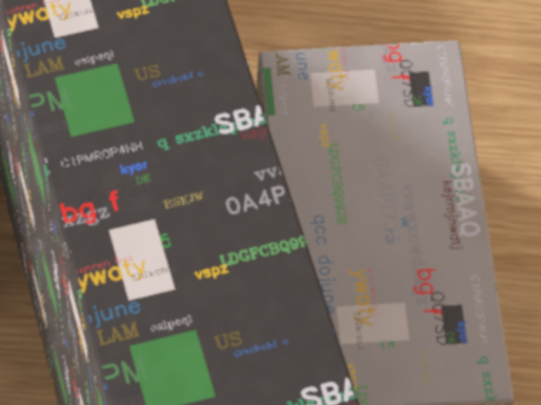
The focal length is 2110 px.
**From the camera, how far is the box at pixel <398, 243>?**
649 mm

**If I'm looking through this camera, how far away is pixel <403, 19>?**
766 mm

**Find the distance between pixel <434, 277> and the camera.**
645 mm

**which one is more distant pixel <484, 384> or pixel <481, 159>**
pixel <481, 159>

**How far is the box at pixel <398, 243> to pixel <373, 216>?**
12 mm

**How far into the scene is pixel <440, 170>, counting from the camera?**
661 mm

